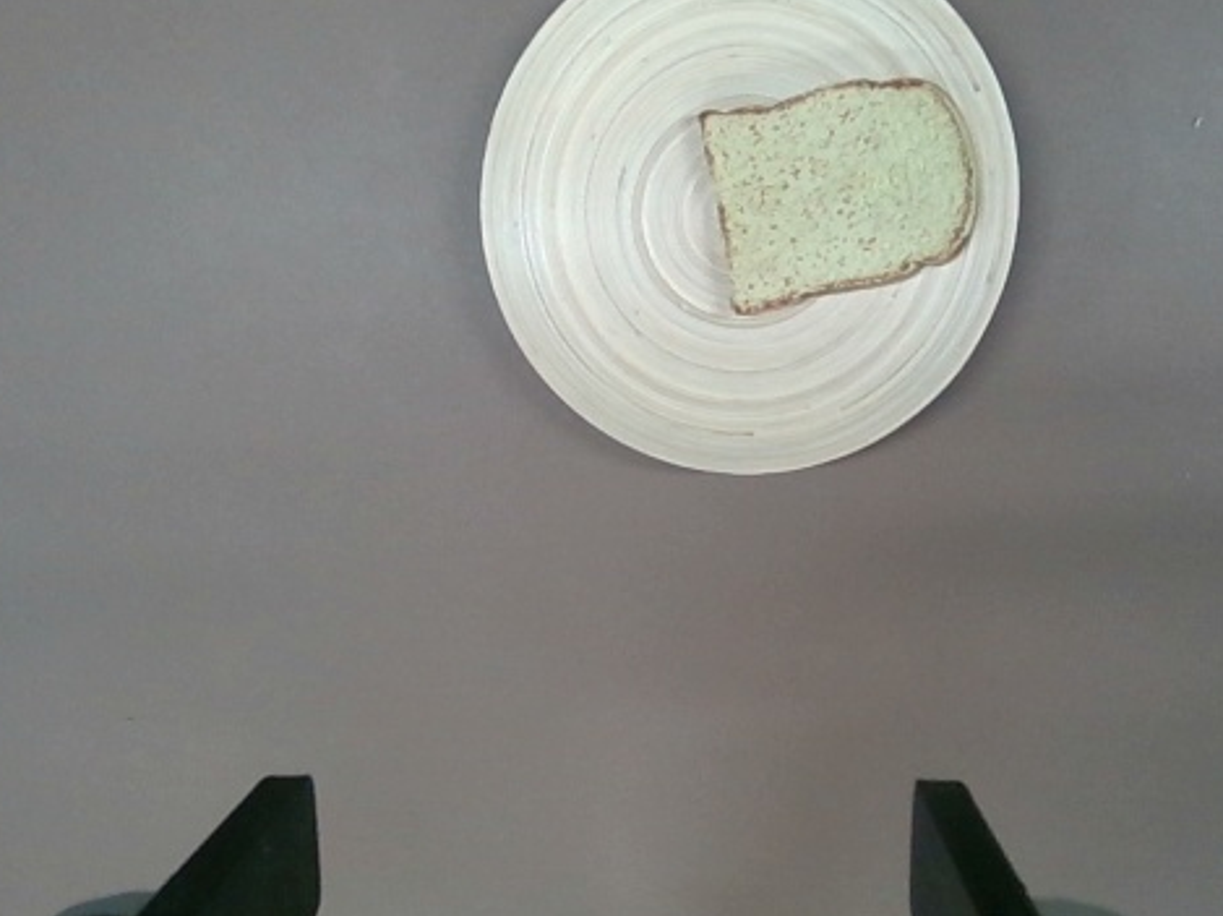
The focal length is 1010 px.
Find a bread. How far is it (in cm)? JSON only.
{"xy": [846, 183], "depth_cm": 56.5}
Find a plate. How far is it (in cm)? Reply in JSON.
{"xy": [736, 14], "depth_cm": 56.7}
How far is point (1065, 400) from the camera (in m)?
0.613
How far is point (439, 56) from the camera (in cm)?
60.9
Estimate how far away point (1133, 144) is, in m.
0.584
